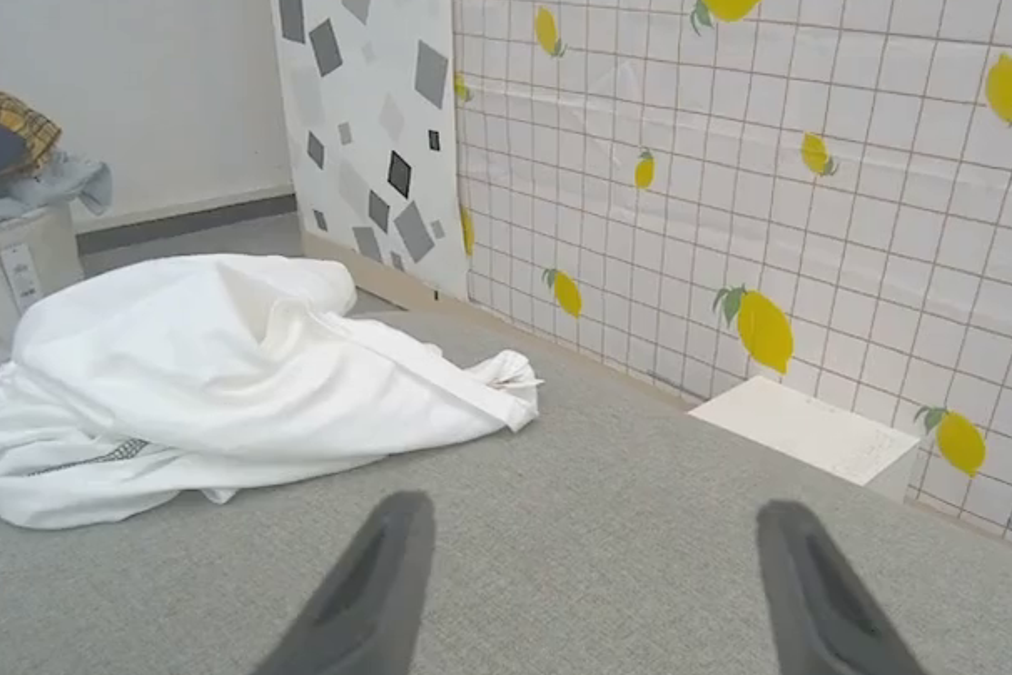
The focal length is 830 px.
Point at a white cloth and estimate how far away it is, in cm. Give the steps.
Position in the image: (197, 376)
Edges: (207, 256), (248, 487)
Span in pixels = sqrt((248 - 207)**2 + (487 - 256)**2) = 235 px
True span ~ 11.1 cm
Depth = focal length * true span / span in pixels = 830 * 11.1 / 235 = 39.2 cm
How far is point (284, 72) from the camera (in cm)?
154.0
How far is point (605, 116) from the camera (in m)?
1.056
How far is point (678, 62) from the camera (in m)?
0.954
